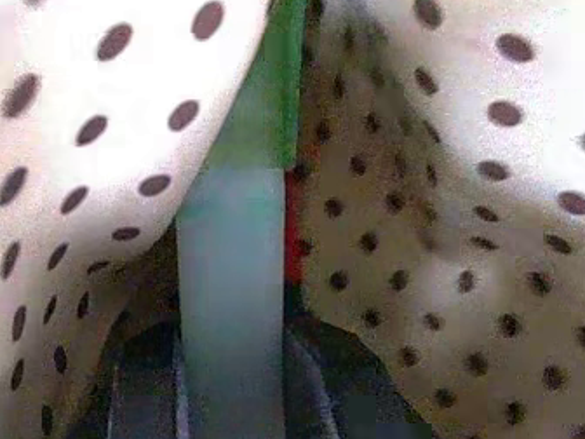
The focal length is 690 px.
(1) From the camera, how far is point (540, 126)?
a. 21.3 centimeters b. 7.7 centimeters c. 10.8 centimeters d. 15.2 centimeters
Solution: b.
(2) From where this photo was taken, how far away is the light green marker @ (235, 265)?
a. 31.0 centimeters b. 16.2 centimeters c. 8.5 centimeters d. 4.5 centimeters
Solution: c.
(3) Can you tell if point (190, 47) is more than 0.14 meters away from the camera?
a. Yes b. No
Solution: b.
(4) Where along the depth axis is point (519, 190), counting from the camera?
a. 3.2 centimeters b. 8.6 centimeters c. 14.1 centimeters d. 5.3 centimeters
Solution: b.
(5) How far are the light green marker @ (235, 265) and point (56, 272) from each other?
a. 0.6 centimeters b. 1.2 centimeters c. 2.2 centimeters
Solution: c.
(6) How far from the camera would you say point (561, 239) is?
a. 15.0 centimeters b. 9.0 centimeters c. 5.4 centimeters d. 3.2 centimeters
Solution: b.
